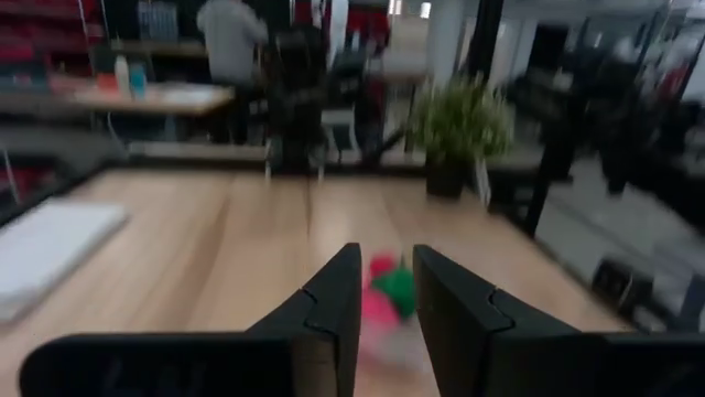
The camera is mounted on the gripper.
what is distance of the spot at pixel (x=532, y=206) to the camera
It's roughly 85.3 cm from the lens.
Between the spot at pixel (x=440, y=309) and the spot at pixel (x=327, y=108), how far is it?
Roughly 50.6 cm in a straight line.
Estimate the camera's range to the spot at pixel (x=327, y=108).
The depth is 55.4 cm.
Please tell me the depth of the spot at pixel (x=160, y=133) as seen from the camera.
248.3 cm, roughly.
Which of the spot at pixel (x=440, y=309) and the spot at pixel (x=208, y=151) is at the front, depth-wise?
That would be the spot at pixel (x=440, y=309).
